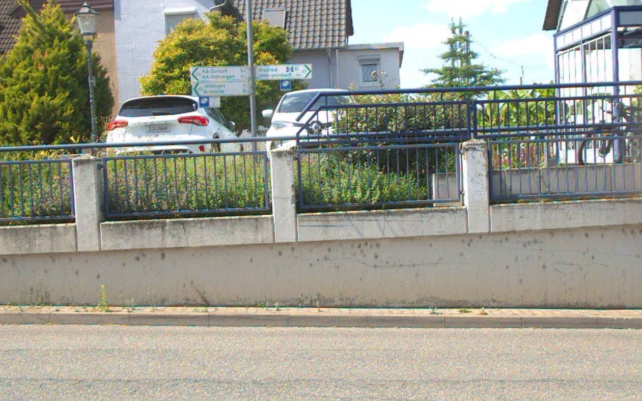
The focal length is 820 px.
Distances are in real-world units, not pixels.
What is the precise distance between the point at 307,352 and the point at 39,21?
22075 millimetres

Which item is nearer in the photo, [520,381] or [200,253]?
[520,381]

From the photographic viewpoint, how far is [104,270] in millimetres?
10803

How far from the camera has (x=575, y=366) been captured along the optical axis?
26.3 feet

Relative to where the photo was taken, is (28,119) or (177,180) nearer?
(177,180)

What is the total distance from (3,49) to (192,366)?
27.4 meters

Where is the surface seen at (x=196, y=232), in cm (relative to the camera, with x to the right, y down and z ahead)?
(-162, 39, 1073)

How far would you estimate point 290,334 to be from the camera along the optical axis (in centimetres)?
969

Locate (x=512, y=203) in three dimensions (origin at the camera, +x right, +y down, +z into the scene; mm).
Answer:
(2540, 44, 10859)

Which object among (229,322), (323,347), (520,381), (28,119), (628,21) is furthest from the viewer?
(28,119)

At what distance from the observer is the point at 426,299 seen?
1091 cm

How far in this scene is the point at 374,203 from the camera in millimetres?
10915

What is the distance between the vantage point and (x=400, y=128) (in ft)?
36.8

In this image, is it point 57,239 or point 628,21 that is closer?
point 57,239

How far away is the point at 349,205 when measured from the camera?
10893 mm

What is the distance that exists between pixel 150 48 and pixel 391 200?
2196 centimetres

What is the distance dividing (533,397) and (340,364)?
6.46ft

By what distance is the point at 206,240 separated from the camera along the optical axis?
35.3 feet

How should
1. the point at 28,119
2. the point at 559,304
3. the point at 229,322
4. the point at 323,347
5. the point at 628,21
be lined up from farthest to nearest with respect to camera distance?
the point at 28,119, the point at 628,21, the point at 559,304, the point at 229,322, the point at 323,347

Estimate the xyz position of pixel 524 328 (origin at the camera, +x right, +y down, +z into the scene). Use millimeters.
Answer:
(2602, 1562, 10452)

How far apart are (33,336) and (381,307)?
4330 millimetres

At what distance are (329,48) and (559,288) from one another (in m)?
20.2

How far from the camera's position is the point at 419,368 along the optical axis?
7.76m
